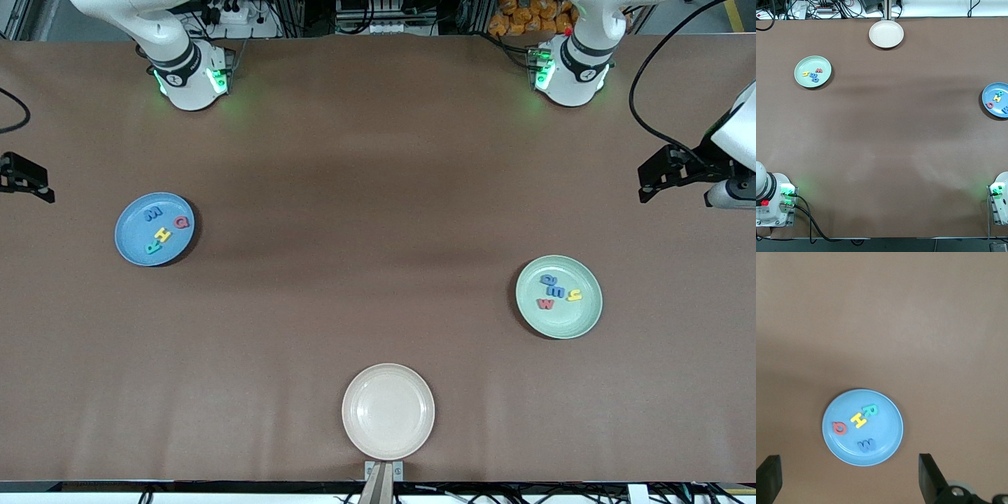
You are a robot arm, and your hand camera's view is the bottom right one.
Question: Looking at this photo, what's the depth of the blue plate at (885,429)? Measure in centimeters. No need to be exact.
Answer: 59

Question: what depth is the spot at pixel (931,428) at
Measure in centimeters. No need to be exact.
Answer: 59

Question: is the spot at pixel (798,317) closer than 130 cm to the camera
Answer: yes

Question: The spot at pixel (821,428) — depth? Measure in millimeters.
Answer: 590

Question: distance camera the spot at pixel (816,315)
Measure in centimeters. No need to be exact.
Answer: 54

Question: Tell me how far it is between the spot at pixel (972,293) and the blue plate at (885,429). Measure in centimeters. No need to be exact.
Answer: 38

